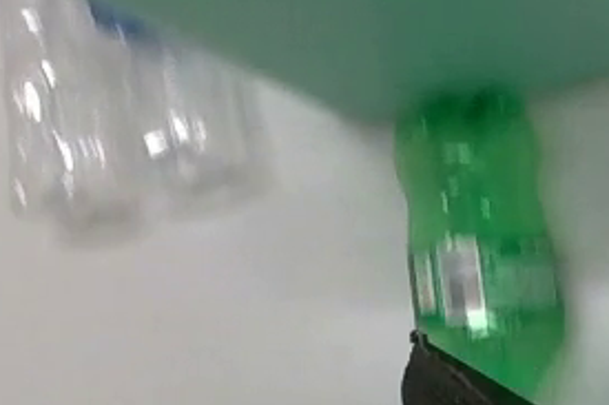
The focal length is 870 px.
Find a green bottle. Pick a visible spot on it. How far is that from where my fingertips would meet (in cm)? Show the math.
Where the fingertips would meet: pixel (143, 355), depth ≈ 14.9 cm
Green bottle: pixel (468, 151), depth ≈ 37.1 cm
Ahead = object depth − fingertip depth = 37.1 − 14.9 = 22.2 cm
Right of the fingertips ≈ 13.0 cm
Down from the fingertips ≈ -6.3 cm
Straight-line distance = √(ahead² + right² + down²) = √(22.2² + 13.0² + (-6.3)²) = 26.5 cm
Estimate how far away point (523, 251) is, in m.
0.35
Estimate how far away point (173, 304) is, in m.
0.49
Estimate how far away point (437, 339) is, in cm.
36.4
